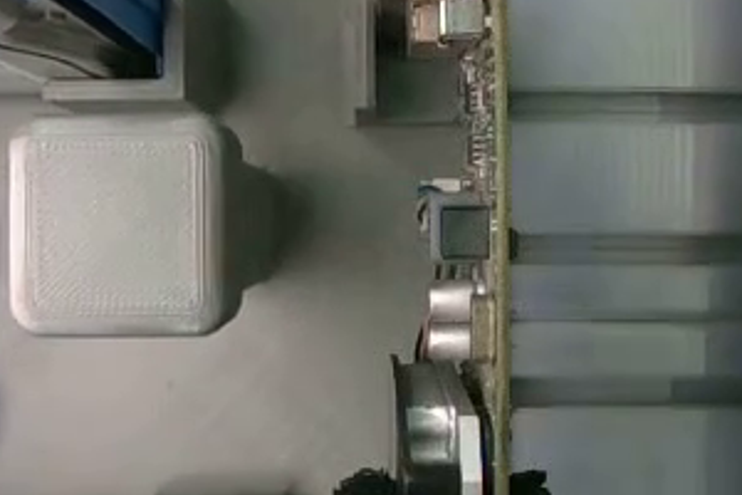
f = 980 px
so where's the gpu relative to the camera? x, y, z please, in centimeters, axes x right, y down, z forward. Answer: 1.2, 0.2, 14.8
